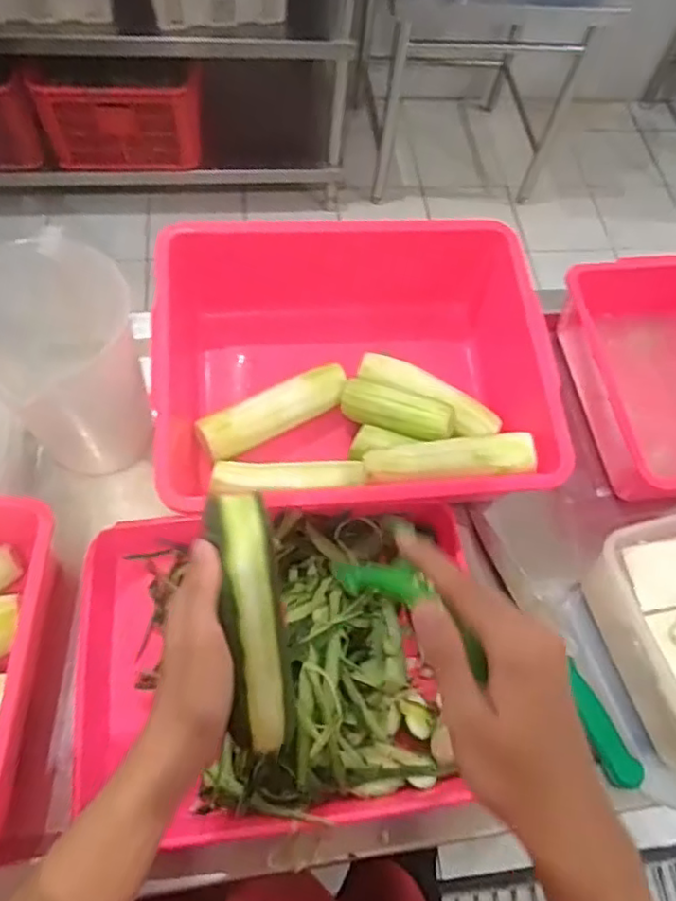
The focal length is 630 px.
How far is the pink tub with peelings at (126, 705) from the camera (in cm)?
57.8
